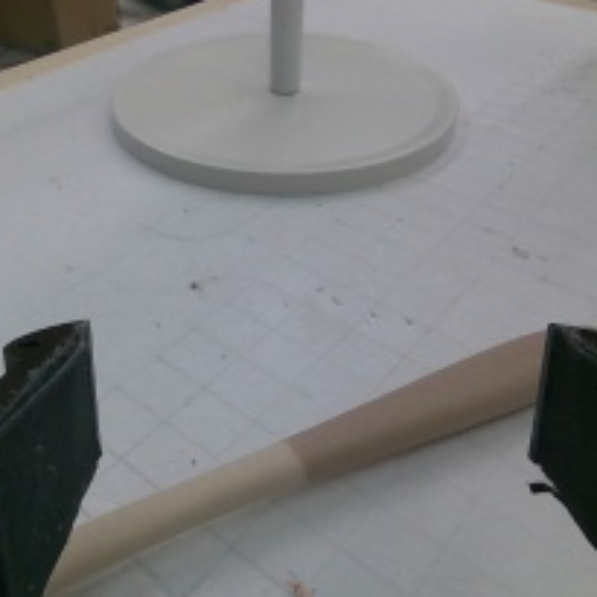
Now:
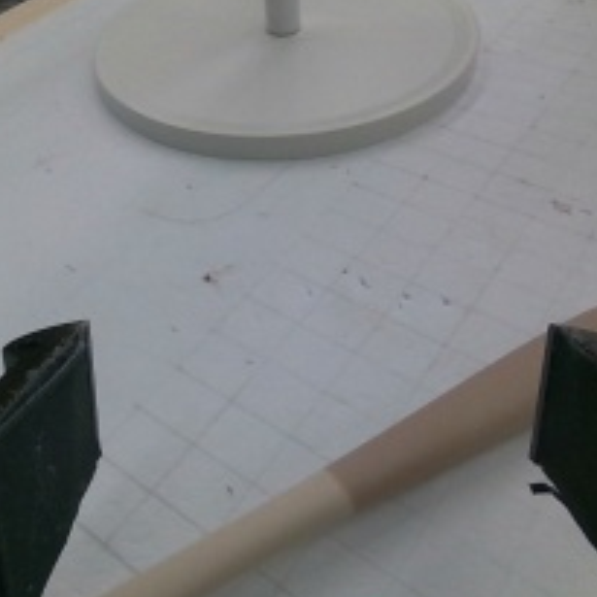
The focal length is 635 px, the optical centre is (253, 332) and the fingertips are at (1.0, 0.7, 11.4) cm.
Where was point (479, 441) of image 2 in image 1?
[427, 434]
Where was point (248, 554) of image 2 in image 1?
[204, 508]
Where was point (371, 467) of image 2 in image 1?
[325, 443]
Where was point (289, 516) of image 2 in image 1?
[245, 478]
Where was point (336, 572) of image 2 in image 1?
[285, 538]
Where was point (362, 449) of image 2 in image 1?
[319, 427]
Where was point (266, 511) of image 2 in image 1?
[221, 471]
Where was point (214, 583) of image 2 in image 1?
[168, 532]
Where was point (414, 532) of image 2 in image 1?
[360, 510]
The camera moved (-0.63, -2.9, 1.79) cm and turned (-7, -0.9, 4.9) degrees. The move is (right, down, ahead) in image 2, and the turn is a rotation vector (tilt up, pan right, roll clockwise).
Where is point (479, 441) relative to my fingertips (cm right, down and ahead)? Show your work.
Same point in image 1: (427, 434)
Lens distortion: small
Corrected for the turn = (427, 434) rotated by (7, 0.9, -4.9) degrees = (441, 340)
Shift in y = 340 - 441 = -101 px
Pixels from centre = 340 - 332 = 8 px
Depth = (focal length * move down - pixels from centre * move ahead) / shift = (635 * (-2.9) - 8 * 1.79) / (-101) = (-1841.5 - 14.32) / (-101) = -1855.82 / (-101) = 18.4 cm
Right of the camera = (x - centre x) * depth / focal length = (479 - 253) * 18.4 / 635 = 6.5 cm
Down from the camera = (y - centre y) * depth / focal length = (441 - 332) * 18.4 / 635 = 3.2 cm
Offset = (right, down, depth) - fingertips = (6.5, 3.2, 18.4) - (1.0, 0.7, 11.4) = (5.5, 2.5, 7.0) cm
Is that point where the fingertips would close? no
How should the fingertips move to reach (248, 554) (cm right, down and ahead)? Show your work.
Same point in image 1: (204, 508)
Lens distortion: small
Corrected for the turn = (204, 508) rotated by (7, 0.9, -4.9) degrees = (227, 430)
Shift in y = 430 - 554 = -124 px
Pixels from centre = 430 - 332 = 98 px
Depth = (focal length * move down - pixels from centre * move ahead) / shift = (635 * (-2.9) - 98 * 1.79) / (-124) = (-1841.5 - 175.42) / (-124) = -2016.92 / (-124) = 16.3 cm
Right of the camera = (x - centre x) * depth / focal length = (248 - 253) * 16.3 / 635 = -0.1 cm
Down from the camera = (y - centre y) * depth / focal length = (554 - 332) * 16.3 / 635 = 5.7 cm
Offset = (right, down, depth) - fingertips = (-0.1, 5.7, 16.3) - (1.0, 0.7, 11.4) = (-1.1, 5.0, 4.9) cm
Is that point where the fingertips would close? no
